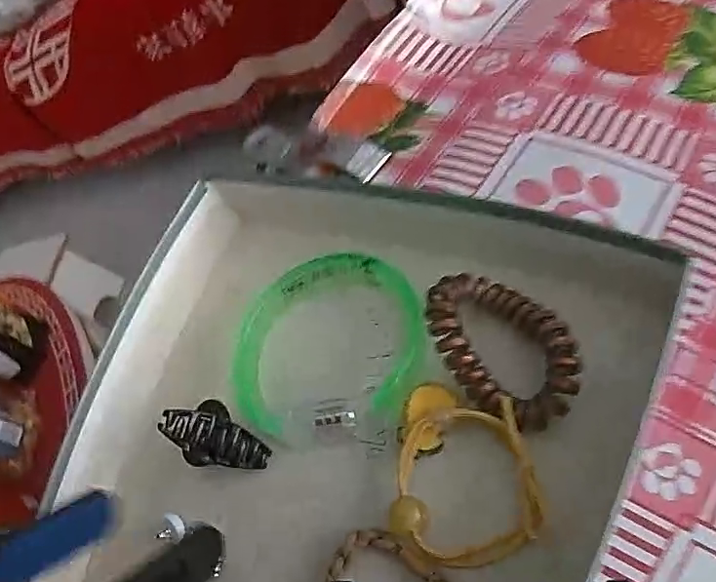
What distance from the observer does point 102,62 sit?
107.1cm

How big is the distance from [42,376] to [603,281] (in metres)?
0.66

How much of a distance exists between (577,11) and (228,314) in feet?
0.77

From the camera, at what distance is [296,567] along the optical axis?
19.1 centimetres

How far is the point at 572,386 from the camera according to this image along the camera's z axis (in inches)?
6.75

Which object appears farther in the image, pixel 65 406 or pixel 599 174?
pixel 65 406

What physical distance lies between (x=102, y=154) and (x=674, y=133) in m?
1.32

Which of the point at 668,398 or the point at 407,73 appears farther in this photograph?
the point at 407,73

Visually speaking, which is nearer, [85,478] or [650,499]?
[650,499]

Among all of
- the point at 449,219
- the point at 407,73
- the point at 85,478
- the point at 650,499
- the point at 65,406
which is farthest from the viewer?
the point at 65,406

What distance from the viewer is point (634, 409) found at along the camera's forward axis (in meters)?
0.17

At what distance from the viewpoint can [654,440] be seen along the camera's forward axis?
169mm

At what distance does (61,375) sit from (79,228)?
0.87 meters

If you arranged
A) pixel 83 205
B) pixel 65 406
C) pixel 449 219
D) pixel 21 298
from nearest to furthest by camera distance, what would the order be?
pixel 449 219 < pixel 65 406 < pixel 21 298 < pixel 83 205

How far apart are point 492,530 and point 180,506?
0.13 metres

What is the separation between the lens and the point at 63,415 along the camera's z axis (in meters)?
0.60

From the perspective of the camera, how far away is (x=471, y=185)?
24.8 cm

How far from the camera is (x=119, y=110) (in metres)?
1.17

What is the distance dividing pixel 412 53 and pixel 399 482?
227mm

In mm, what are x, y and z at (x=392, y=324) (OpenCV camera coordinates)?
(13, 12, 221)

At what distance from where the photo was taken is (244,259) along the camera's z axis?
0.893 feet

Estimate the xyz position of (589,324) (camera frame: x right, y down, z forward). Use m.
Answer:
(0.075, 0.009, 0.186)

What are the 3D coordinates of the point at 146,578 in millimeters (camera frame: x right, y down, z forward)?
(-60, 72, 140)
